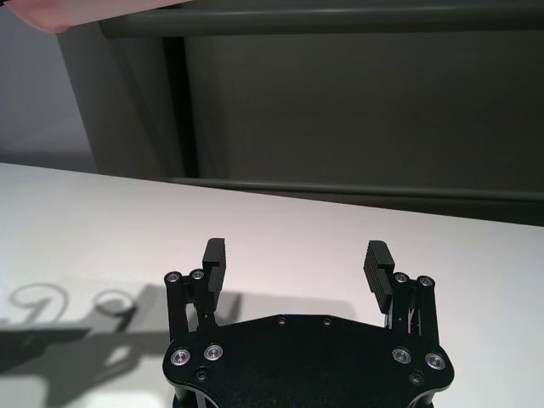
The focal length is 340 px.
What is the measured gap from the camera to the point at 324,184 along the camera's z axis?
810mm

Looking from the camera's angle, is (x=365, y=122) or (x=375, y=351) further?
(x=365, y=122)

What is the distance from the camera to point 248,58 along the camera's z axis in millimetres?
836

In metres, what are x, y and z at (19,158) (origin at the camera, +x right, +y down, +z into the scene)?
(-0.517, -0.100, 0.675)

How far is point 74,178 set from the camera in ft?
1.88

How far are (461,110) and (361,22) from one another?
39.2cm

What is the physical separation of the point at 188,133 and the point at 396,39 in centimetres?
61.2

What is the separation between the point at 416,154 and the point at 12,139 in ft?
3.05

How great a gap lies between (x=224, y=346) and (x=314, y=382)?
0.100ft

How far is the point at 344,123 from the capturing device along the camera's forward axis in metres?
0.88

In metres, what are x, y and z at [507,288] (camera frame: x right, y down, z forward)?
(0.227, 0.079, 0.322)

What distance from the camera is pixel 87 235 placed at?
41.7 cm

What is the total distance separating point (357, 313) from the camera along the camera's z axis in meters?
0.30

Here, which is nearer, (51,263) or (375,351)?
(375,351)

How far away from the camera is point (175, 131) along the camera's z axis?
98.1cm

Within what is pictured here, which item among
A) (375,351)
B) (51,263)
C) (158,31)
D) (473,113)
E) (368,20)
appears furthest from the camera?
(473,113)

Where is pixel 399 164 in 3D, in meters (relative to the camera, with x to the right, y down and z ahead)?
(0.342, -0.118, 0.913)

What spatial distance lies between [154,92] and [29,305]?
669mm

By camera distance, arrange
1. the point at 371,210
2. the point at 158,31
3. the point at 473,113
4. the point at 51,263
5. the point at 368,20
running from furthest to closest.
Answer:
the point at 473,113, the point at 158,31, the point at 368,20, the point at 371,210, the point at 51,263

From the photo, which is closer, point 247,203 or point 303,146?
point 247,203

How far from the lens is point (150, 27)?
2.074 feet

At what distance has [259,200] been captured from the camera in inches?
19.21

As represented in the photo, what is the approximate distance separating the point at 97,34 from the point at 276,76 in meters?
0.41
